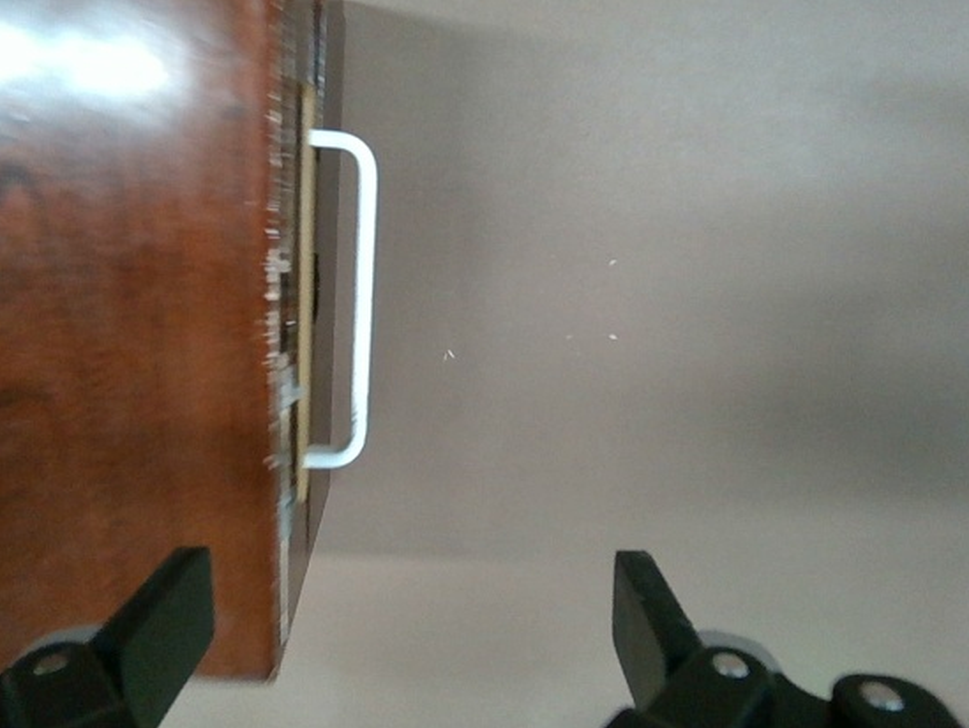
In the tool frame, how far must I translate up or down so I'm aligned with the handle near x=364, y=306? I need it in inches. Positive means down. -2.3
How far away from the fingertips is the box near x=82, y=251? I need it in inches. 7.6
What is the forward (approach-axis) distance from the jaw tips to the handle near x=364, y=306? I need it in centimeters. 17.7
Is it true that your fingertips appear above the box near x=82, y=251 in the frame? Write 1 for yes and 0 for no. 0
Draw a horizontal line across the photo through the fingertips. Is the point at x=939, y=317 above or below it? above
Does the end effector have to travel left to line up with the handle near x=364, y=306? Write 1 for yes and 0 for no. 1
